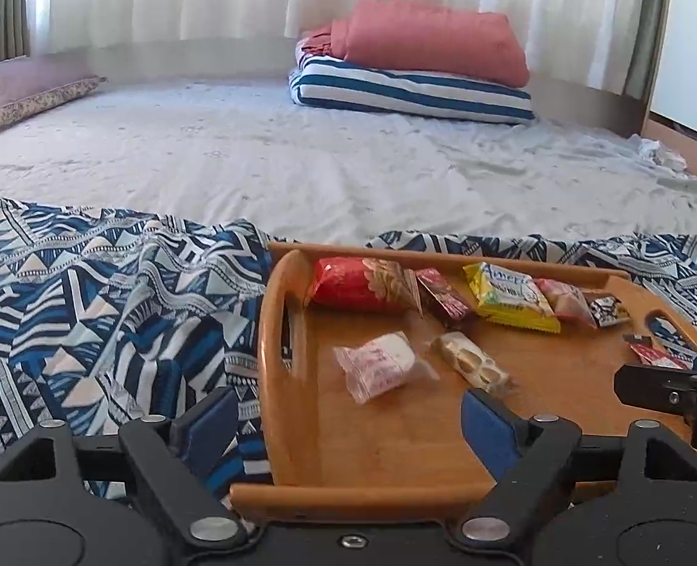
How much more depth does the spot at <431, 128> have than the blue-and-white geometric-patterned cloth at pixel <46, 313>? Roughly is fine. around 719 mm
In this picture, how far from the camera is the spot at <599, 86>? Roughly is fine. around 1448 mm
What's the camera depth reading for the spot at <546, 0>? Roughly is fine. around 1279 mm
